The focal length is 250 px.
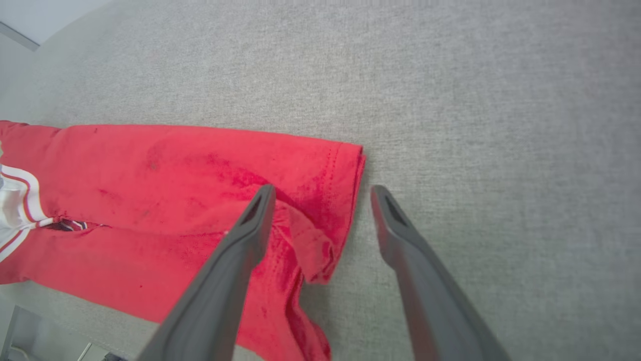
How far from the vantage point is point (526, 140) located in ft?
0.409

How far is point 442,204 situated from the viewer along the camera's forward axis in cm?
13.0

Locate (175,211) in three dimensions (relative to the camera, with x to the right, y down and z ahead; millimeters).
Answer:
(-104, 24, 173)

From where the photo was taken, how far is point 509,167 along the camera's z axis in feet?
0.407

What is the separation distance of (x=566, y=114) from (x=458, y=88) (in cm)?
5.5

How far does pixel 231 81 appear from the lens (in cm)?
19.9

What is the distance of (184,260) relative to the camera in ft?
0.529

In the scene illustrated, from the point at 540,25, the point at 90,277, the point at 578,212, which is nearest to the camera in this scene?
the point at 578,212

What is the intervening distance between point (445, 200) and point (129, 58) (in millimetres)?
352

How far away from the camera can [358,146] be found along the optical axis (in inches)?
5.49

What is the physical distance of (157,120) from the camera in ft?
0.700

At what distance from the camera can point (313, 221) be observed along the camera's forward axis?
141 mm

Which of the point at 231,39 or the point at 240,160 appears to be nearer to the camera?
the point at 240,160

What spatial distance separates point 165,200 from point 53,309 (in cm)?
19.9

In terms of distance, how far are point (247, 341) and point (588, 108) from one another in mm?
225

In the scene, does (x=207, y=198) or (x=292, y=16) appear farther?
(x=292, y=16)

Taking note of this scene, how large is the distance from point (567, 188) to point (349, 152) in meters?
0.109

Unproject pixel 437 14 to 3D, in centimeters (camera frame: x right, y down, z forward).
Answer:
(8.1, -11.1, 16.2)

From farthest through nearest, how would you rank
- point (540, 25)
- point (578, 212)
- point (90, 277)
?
point (90, 277)
point (540, 25)
point (578, 212)

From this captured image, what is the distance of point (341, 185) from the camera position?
138 mm

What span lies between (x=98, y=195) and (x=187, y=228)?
4.57 inches

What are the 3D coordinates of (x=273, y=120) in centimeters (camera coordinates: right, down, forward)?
(-3.3, -4.1, 17.5)

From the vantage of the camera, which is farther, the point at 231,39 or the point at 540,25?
the point at 231,39
